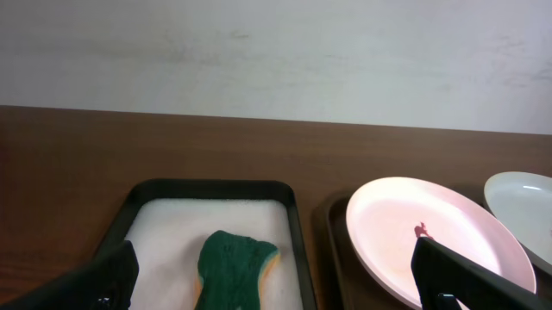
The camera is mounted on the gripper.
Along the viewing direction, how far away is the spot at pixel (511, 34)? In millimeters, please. 561 millimeters from the camera.
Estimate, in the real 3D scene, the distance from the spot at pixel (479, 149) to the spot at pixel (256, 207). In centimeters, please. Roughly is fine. Roughly 50 centimeters in a straight line.
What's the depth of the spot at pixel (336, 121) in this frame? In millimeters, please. About 637 millimeters from the camera.
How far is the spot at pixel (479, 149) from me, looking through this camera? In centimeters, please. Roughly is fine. Its depth is about 57 centimeters.
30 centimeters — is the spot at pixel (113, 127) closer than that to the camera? No
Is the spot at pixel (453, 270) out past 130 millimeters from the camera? No
